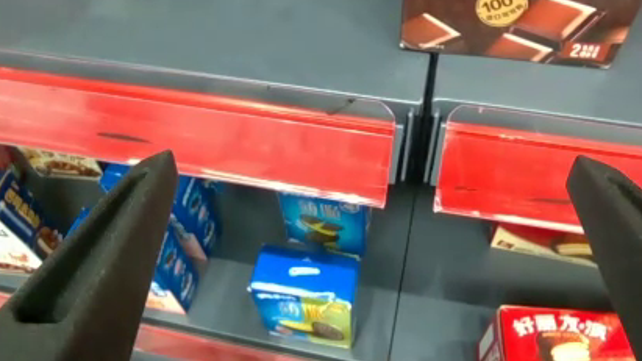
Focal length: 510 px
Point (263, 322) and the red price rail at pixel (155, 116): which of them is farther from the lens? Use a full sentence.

Comparing how far point (263, 322) and the red price rail at pixel (155, 116) are from the camera, the farther is point (263, 322).

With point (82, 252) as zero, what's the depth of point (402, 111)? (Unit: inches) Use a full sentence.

With point (82, 252) set to zero depth, point (402, 111) sits at 4.8 in.

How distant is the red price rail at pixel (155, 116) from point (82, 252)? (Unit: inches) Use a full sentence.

In the real scene, point (82, 252) and the red price rail at pixel (155, 116) are separated by 6.1 in, point to point.

